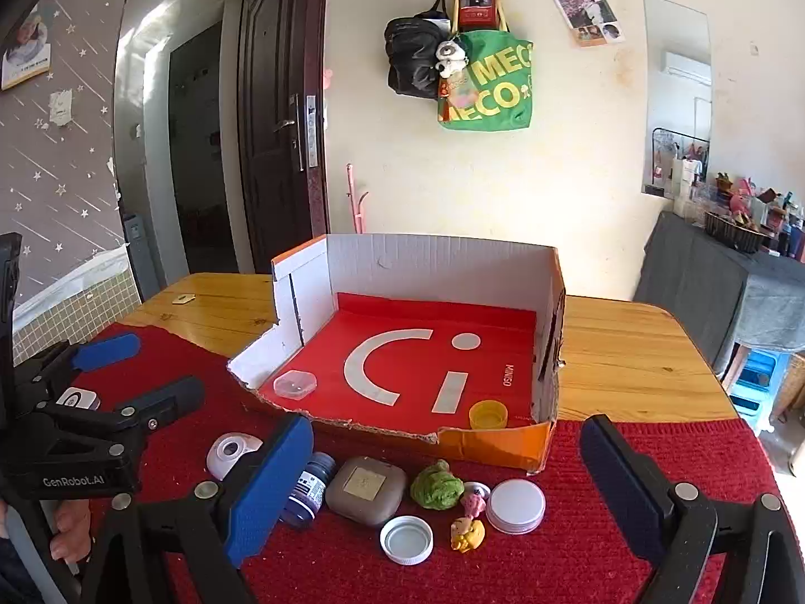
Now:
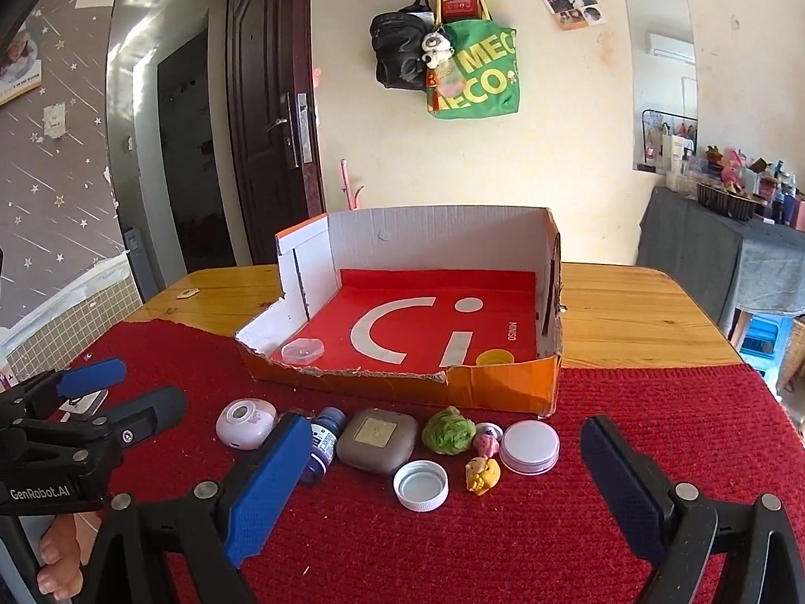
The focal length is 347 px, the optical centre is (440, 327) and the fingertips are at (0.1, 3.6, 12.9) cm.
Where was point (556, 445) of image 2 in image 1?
[541, 507]
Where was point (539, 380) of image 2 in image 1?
[530, 443]
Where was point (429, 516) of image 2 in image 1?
[413, 570]
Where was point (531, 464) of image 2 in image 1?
[516, 525]
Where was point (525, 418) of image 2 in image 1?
[514, 475]
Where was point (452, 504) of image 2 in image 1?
[436, 559]
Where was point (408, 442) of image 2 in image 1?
[396, 496]
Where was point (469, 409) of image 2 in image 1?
[459, 461]
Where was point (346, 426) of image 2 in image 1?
[336, 474]
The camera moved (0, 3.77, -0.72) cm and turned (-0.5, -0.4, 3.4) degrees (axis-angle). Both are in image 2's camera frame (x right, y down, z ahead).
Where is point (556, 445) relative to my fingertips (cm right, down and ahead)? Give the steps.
Match in image 1: (541, 507)
Lens distortion: too large to triangulate
Depth ≈ 21.5 cm
Right of the camera ≈ 7.8 cm
Down from the camera ≈ 7.9 cm
From the fingertips = (right, down, depth) - fingertips = (7.8, 7.9, 21.5) - (0.1, 3.6, 12.9) = (7.7, 4.3, 8.6) cm
Between the fingers? no
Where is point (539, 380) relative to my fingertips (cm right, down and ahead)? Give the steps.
Match in image 1: (530, 443)
Lens distortion: too large to triangulate
Depth ≈ 23.1 cm
Right of the camera ≈ 6.9 cm
Down from the camera ≈ 3.7 cm
From the fingertips = (right, down, depth) - fingertips = (6.9, 3.7, 23.1) - (0.1, 3.6, 12.9) = (6.8, 0.1, 10.2) cm
Between the fingers? no
